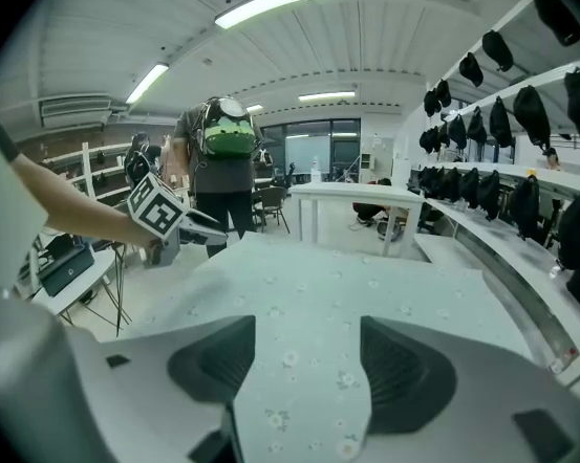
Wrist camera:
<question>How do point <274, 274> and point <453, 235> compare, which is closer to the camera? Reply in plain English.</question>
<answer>Point <274, 274>, I think.</answer>
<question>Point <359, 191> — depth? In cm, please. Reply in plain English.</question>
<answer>84.8cm or so.</answer>
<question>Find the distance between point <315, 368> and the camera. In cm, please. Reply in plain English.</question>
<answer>15.8cm, roughly.</answer>
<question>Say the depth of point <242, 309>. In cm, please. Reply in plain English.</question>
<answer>It's about 25.9cm away.</answer>
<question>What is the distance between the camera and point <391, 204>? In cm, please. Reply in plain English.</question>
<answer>I'd say 79.0cm.</answer>
